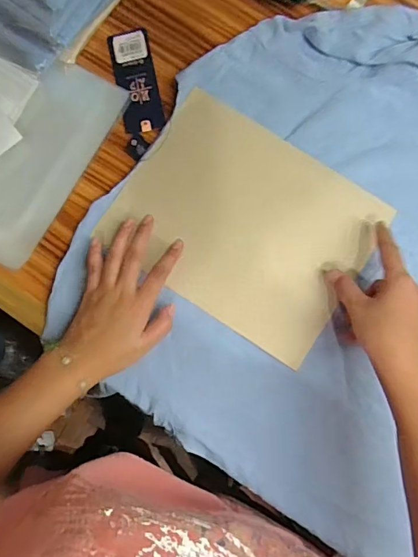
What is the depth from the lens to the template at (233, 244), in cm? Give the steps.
Opposite edges: (124, 179), (330, 310)
Actual size parallel to the image plane ≈ 25.6 cm
Apparent size = √((330 - 124)² + (310 - 179)²) = 244 px
Focal length ≈ 460 px
Depth = focal length · actual size / apparent size = 460 · 25.6 / 244 = 48.3 cm
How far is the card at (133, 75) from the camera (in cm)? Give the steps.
Opposite edges: (125, 31), (146, 132)
Actual size parallel to the image plane ≈ 11.5 cm
Apparent size = √((146 - 125)² + (132 - 31)²) = 103 px
Depth = focal length · actual size / apparent size = 460 · 11.5 / 103 = 51.4 cm
